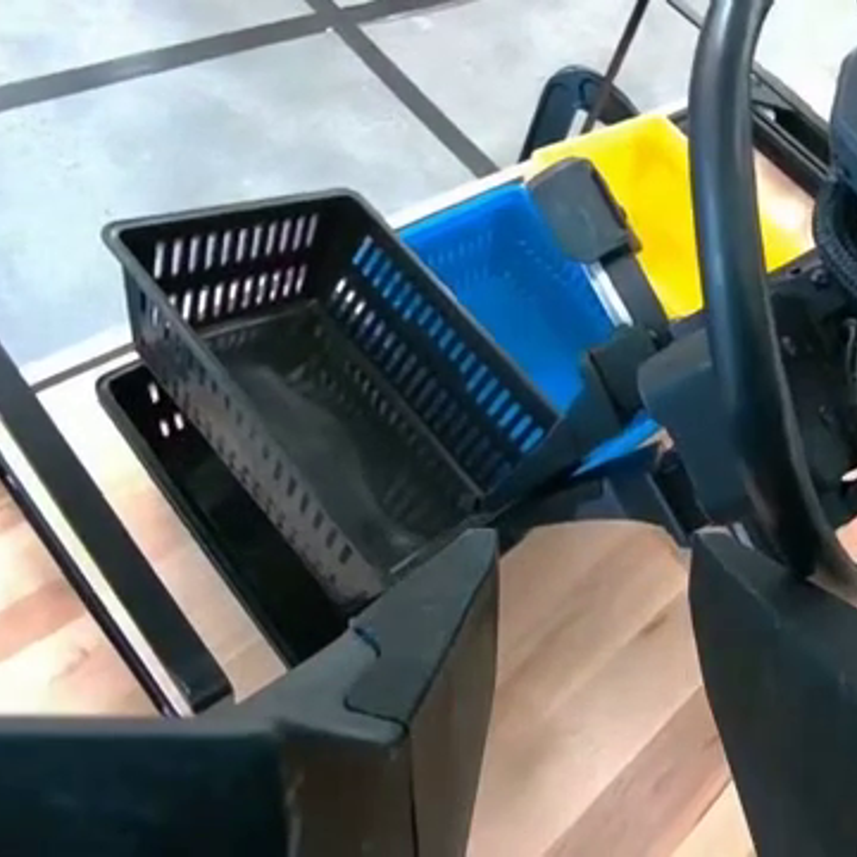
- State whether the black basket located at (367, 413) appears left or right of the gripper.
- The black basket located at (367, 413)? left.
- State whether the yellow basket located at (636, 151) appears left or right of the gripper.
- The yellow basket located at (636, 151)? right.
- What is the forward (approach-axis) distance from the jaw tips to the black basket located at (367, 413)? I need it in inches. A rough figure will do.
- 10 in more.
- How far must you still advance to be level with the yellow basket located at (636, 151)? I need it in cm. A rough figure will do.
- 42 cm in the pointing direction.
